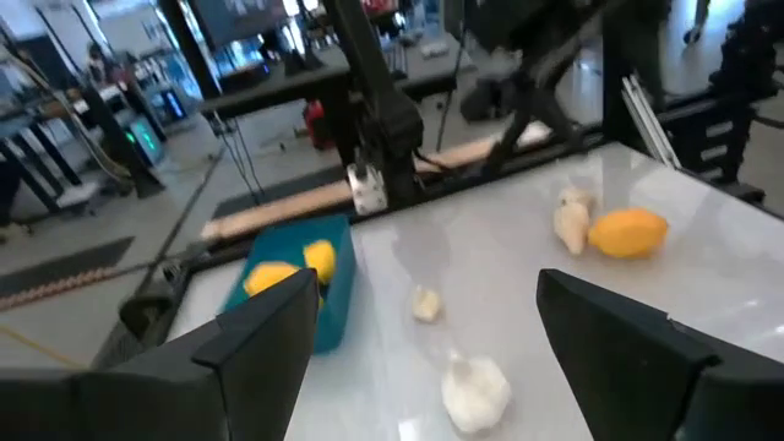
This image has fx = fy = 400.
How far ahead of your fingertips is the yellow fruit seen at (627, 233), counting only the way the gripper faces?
285 mm along the approach axis.

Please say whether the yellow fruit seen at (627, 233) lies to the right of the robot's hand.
Yes

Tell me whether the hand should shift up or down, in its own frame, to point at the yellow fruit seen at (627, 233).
Move the gripper down.

